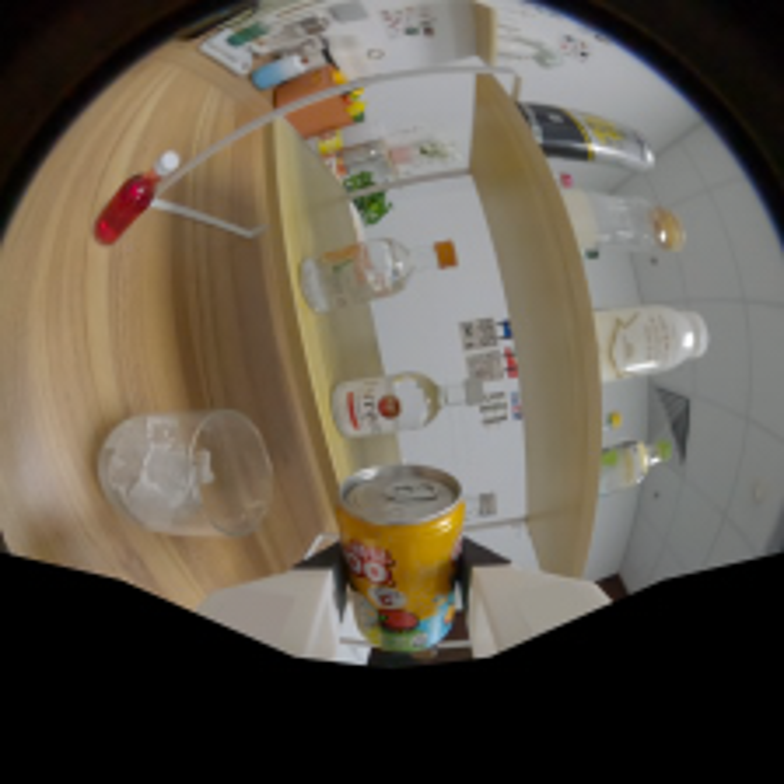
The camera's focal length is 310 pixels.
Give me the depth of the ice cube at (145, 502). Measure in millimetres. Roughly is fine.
111 mm
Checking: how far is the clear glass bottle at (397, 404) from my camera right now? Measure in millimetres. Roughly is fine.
188 mm
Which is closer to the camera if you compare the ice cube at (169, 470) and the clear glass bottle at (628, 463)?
The ice cube
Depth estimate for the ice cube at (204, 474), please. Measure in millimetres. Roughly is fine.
168 mm
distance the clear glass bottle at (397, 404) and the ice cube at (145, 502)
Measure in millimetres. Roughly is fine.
160 mm
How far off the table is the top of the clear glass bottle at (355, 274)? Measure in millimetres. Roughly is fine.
250 mm
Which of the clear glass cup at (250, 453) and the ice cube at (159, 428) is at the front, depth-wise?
The ice cube
